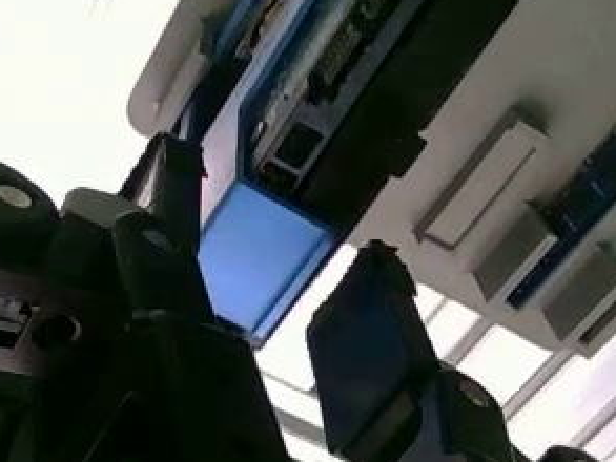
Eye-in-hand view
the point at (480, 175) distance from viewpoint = 31.0 cm
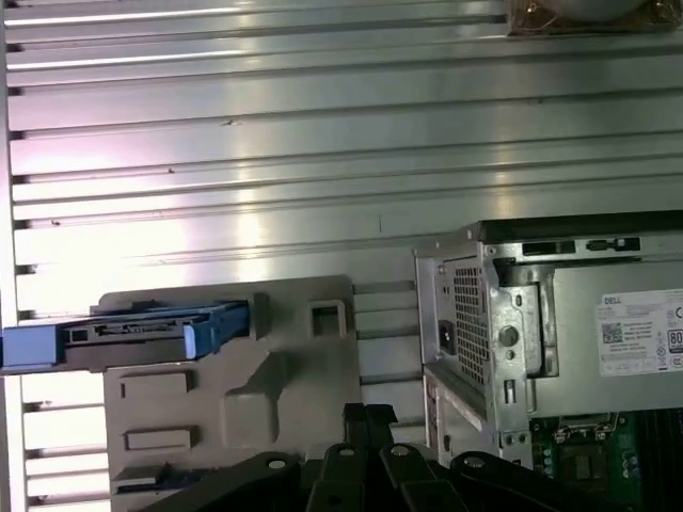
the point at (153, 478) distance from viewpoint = 33.2 cm
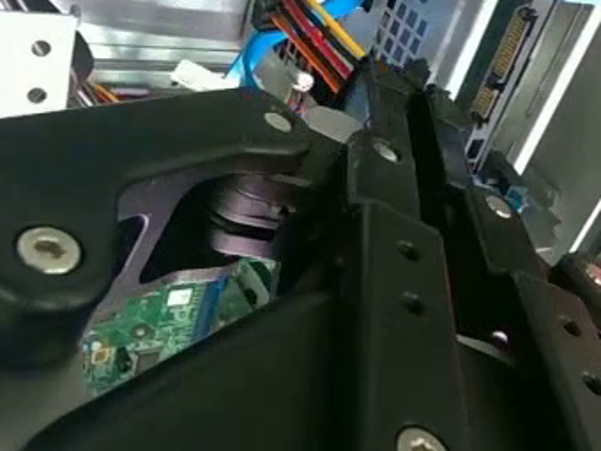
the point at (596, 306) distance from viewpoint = 10.9 cm
